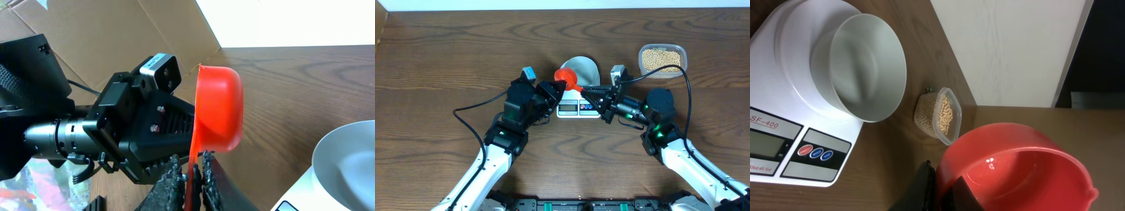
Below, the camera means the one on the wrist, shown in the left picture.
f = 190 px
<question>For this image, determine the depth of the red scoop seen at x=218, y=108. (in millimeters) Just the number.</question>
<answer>105</answer>
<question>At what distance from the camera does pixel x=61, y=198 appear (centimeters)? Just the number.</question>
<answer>88</answer>
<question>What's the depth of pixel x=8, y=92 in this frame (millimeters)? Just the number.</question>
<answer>151</answer>
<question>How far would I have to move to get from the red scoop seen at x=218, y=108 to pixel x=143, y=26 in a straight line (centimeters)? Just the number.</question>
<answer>81</answer>
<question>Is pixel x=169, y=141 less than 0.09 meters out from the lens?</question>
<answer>Nope.</answer>
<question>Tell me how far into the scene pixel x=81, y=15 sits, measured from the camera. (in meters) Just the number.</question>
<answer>0.73</answer>
